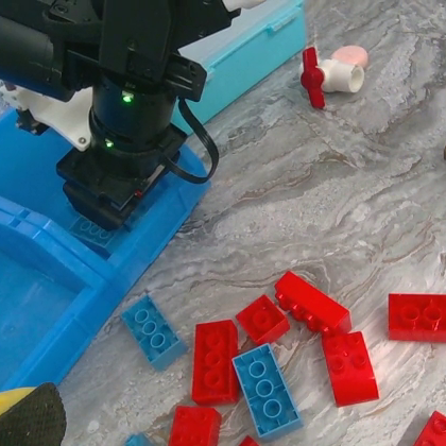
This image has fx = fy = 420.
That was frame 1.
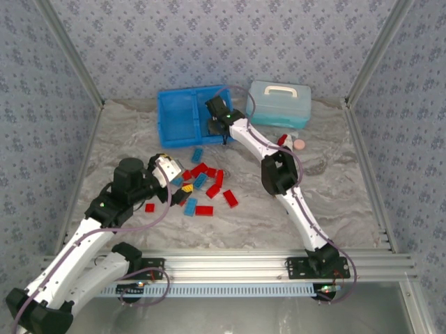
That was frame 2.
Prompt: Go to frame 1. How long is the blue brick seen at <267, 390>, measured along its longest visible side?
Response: 6.6 centimeters

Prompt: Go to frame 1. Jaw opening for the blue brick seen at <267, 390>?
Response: 3.3 centimeters

